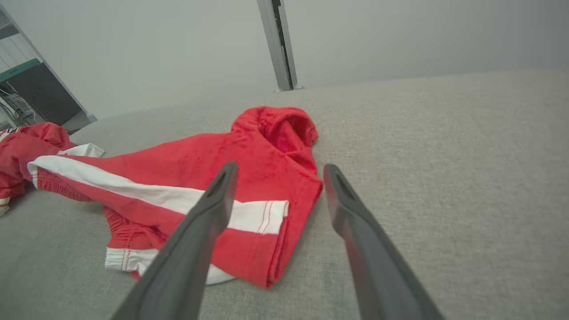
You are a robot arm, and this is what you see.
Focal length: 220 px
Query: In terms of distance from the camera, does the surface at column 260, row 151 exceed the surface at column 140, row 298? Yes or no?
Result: Yes.
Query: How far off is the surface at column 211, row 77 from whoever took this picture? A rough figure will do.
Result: The surface at column 211, row 77 appears at a camera distance of 74 cm.
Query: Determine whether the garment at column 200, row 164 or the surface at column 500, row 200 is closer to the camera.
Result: Of the garment at column 200, row 164 and the surface at column 500, row 200, the lower depth value goes to the surface at column 500, row 200.
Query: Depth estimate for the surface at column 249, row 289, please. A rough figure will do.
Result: The photo places the surface at column 249, row 289 at a depth of 16 cm.
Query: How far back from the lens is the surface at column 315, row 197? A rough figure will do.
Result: The range from the camera to the surface at column 315, row 197 is 17 cm.
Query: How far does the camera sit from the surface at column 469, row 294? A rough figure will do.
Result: The surface at column 469, row 294 appears at a camera distance of 13 cm.
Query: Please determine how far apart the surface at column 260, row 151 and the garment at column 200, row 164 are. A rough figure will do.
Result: Measured in 3D, the distance from the surface at column 260, row 151 to the garment at column 200, row 164 is 7 cm.
